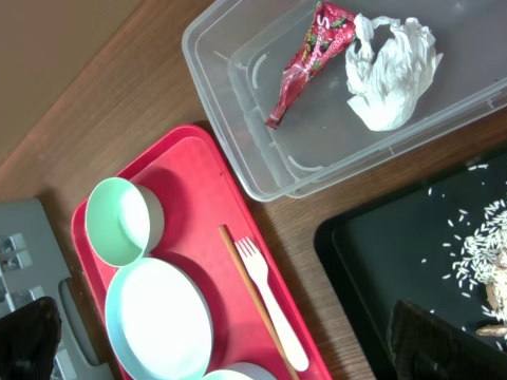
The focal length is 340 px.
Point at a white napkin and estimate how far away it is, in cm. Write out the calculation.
Position in the image: (388, 83)
Endpoints: (388, 130), (397, 21)
Size in the image = √((397 - 388)² + (130 - 21)²) = 109 px
True size ≈ 10.2 cm
Depth = focal length · true size / size in the image = 340 · 10.2 / 109 = 31.8 cm
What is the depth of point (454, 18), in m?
0.304
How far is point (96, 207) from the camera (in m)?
0.484
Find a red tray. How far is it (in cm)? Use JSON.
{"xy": [179, 169], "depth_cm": 45.7}
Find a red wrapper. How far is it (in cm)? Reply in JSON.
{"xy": [331, 32], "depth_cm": 34.1}
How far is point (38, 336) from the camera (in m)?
0.084
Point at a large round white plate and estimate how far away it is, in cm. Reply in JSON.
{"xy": [157, 316], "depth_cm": 47.8}
